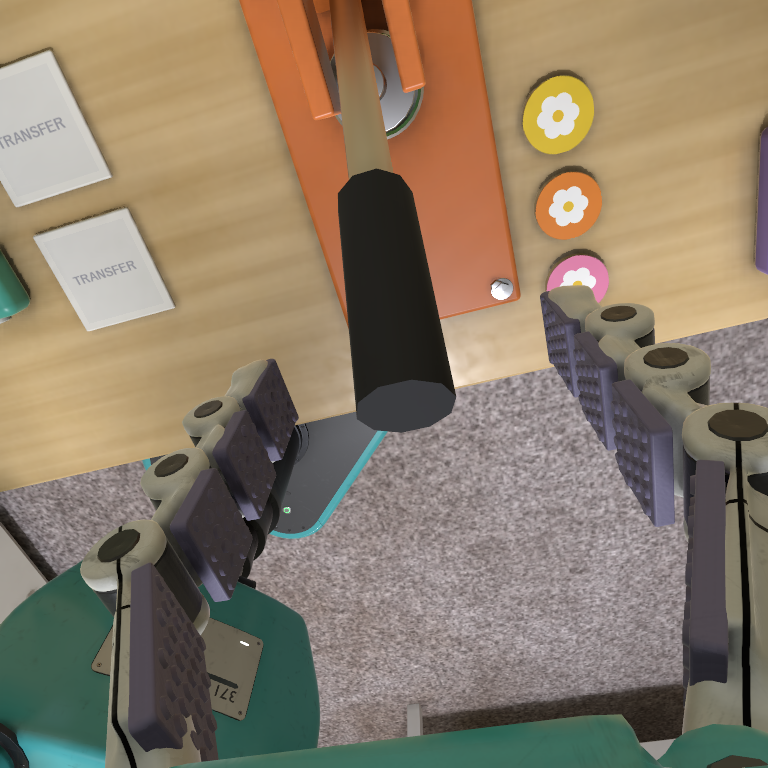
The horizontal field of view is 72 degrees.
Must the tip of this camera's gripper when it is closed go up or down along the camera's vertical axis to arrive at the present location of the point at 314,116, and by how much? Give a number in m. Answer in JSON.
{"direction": "up", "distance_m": 0.136}

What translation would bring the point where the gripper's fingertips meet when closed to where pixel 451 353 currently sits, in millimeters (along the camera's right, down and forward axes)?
(58, -29, 369)

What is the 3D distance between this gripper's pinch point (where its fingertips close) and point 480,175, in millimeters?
331

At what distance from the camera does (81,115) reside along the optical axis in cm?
42.5

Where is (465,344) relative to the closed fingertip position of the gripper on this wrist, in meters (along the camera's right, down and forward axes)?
(0.071, -0.037, 0.364)

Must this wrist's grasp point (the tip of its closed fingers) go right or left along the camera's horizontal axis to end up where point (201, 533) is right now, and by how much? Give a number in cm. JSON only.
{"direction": "left", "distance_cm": 4.4}

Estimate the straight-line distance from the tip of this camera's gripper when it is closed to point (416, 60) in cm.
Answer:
19.2

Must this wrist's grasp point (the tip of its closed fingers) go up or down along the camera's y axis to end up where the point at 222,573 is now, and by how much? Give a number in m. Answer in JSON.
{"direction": "down", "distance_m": 0.040}

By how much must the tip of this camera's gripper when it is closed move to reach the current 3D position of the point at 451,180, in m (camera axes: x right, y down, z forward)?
(0.047, -0.163, 0.280)

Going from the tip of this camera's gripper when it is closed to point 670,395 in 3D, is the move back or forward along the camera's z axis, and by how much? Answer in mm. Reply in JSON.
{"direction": "back", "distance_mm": 54}

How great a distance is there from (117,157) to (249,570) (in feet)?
2.137

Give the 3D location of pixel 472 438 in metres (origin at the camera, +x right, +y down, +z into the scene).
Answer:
(0.245, 0.151, 1.471)

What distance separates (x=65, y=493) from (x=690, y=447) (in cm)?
185.8

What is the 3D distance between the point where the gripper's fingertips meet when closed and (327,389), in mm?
398

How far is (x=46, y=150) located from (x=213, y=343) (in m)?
0.206

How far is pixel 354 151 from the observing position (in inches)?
7.27

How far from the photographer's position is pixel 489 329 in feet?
1.659

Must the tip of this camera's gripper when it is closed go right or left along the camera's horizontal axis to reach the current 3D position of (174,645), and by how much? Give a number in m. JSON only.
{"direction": "left", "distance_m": 0.041}

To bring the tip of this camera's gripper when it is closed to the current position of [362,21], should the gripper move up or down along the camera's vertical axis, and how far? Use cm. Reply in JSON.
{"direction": "up", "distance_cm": 16.4}

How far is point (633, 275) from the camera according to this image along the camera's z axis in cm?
47.7
